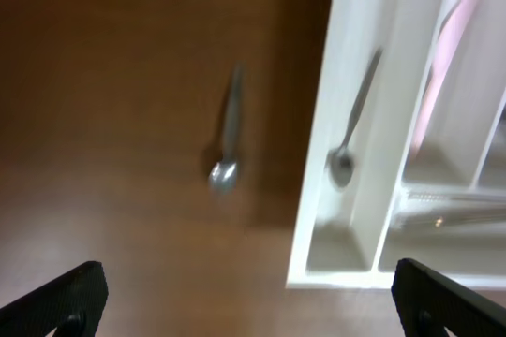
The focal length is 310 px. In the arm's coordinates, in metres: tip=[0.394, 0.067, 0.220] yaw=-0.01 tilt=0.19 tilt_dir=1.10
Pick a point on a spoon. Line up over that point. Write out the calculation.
Spoon: at (341, 158)
Going straight down, the gripper lands at: (231, 139)
Error right in the image ≈ 0.118 m
Error up in the image ≈ -0.020 m
Image right, in the arm's axes = (cos(yaw), sin(yaw)) = (cos(-0.01), sin(-0.01)) = (1.000, -0.010)
Image up, in the arm's axes = (-sin(yaw), cos(yaw)) = (0.010, 1.000)
Move = error right × image right + error up × image up = 0.118 × (1.000, -0.010) + (-0.020) × (0.010, 1.000) = (0.118, -0.021) m
Target = tip + move = (0.394, 0.067) + (0.118, -0.021) = (0.512, 0.046) m
Length of the move = √(0.118² + (-0.021)²) = 0.120 m
Lined up before moving (within 0.02 m)? 0.120 ≥ 0.02, so no
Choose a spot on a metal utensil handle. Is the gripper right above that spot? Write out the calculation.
Metal utensil handle: at (233, 106)
Going straight down, the gripper lands at: (231, 139)
Error right in the image ≈ 0.003 m
Error up in the image ≈ 0.034 m
Image right, in the arm's axes = (cos(yaw), sin(yaw)) = (cos(-0.01), sin(-0.01)) = (1.000, -0.010)
Image up, in the arm's axes = (-sin(yaw), cos(yaw)) = (0.010, 1.000)
Move = error right × image right + error up × image up = 0.003 × (1.000, -0.010) + 0.034 × (0.010, 1.000) = (0.003, 0.034) m
Target = tip + move = (0.394, 0.067) + (0.003, 0.034) = (0.397, 0.101) m
Length of the move = √(0.003² + 0.034²) = 0.034 m
Lined up (within 0.02 m)? 0.034 ≥ 0.02, so no
